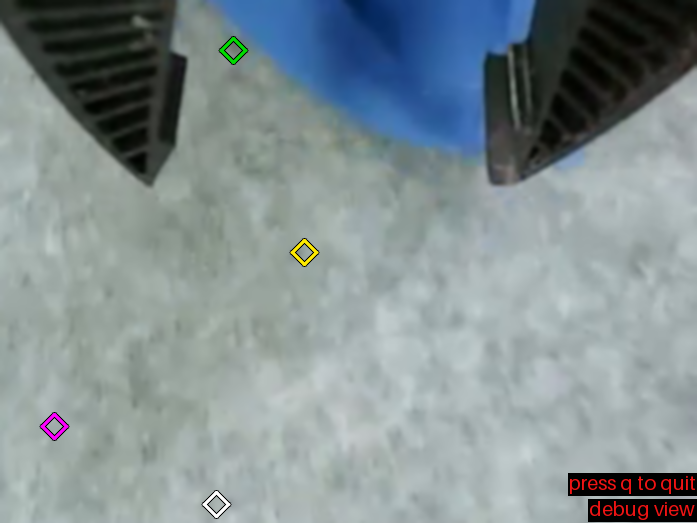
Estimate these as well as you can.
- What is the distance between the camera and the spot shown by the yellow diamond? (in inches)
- 7.1 in.
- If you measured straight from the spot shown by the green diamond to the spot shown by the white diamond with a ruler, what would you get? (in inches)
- 3.7 in.
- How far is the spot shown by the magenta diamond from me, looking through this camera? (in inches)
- 7.4 in.
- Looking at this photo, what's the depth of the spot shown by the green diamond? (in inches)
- 7.4 in.
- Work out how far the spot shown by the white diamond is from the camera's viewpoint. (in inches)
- 6.9 in.
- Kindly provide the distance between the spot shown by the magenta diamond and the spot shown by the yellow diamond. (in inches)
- 2.5 in.
